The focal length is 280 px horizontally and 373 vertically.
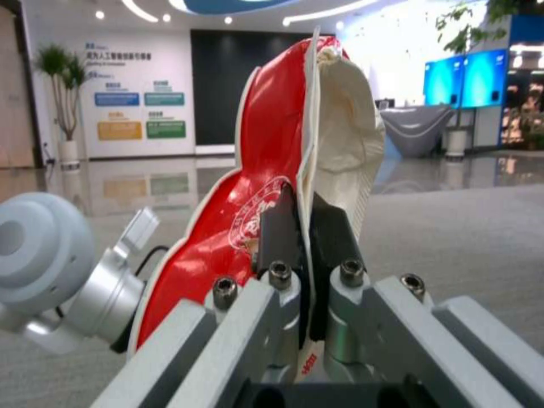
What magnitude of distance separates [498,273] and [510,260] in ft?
0.755

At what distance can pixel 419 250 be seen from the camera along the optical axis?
1.719 m

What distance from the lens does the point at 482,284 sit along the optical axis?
1.332 m

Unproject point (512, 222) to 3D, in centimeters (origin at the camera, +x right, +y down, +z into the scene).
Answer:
(191.5, 10.6, 218.3)

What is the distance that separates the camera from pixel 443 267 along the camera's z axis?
4.932 ft

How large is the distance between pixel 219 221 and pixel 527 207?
346.5cm

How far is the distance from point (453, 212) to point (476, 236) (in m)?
0.614

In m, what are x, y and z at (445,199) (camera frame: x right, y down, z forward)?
(1.887, -0.048, 2.993)

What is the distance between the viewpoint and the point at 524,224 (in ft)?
7.044

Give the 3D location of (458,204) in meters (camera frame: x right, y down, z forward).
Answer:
(1.875, -0.002, 2.764)

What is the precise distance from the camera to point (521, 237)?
6.210 feet

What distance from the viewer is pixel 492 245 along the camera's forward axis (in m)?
1.775

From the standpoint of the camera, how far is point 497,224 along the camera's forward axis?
85.07 inches

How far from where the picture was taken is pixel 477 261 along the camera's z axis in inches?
61.19

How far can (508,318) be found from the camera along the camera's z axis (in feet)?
3.583
